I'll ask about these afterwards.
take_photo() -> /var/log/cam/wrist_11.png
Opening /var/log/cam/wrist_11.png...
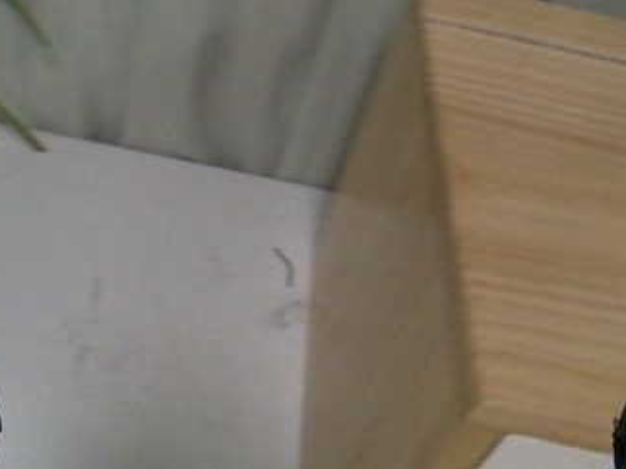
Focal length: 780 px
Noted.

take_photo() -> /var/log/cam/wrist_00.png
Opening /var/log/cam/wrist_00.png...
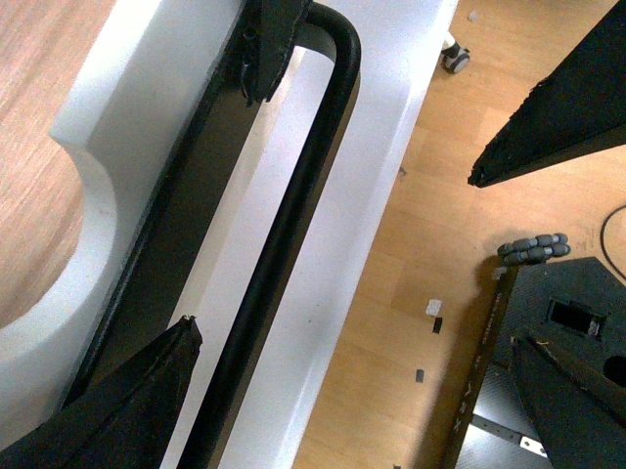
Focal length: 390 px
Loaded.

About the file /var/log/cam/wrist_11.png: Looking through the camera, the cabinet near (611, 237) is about 27.5 centimetres away.
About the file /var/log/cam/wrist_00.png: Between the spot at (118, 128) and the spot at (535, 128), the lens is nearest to the spot at (118, 128).
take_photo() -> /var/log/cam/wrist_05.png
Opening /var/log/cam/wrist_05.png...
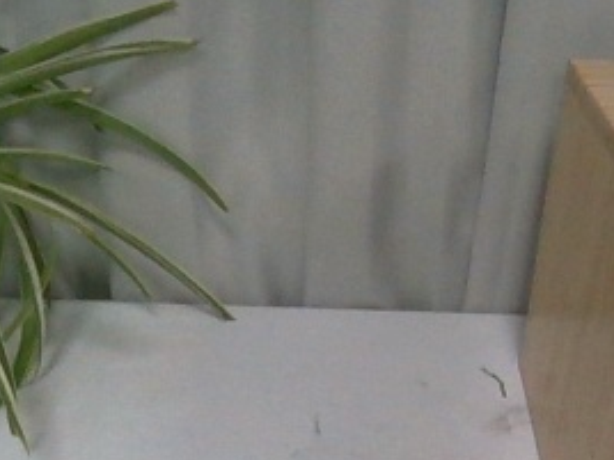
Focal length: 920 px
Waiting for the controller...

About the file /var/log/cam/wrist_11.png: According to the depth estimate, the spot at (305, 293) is 52.0 centimetres from the camera.
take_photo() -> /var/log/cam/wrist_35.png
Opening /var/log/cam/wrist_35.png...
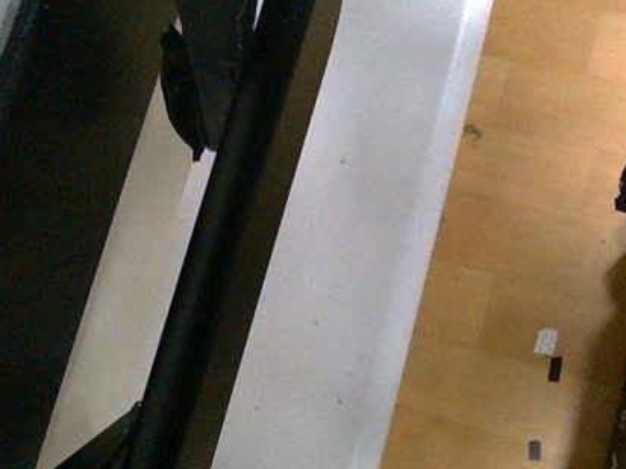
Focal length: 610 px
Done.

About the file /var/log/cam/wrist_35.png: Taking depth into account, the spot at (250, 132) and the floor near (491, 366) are 90.7 centimetres apart.
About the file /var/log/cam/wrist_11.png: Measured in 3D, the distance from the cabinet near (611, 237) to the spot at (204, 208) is 33.1 centimetres.
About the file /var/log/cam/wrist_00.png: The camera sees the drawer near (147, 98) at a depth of 7.8 centimetres.
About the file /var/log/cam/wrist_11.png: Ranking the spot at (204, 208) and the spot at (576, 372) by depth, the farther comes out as the spot at (204, 208).
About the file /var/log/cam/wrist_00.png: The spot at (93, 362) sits 8.6 centimetres from the camera.
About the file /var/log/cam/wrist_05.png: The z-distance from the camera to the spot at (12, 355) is 61.2 centimetres.
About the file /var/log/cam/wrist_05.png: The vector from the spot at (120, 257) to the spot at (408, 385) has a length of 21.8 centimetres.
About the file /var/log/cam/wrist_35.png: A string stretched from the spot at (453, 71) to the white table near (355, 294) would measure 10.2 centimetres.
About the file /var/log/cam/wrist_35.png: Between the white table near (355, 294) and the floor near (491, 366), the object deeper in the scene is the floor.
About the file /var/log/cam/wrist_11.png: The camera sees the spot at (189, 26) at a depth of 49.4 centimetres.
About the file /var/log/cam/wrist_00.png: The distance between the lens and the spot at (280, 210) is 9.7 centimetres.
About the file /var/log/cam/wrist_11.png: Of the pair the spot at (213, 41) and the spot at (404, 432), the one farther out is the spot at (213, 41).
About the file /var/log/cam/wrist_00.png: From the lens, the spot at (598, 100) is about 8.6 centimetres away.
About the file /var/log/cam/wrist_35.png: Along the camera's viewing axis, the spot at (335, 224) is 25.9 centimetres out.
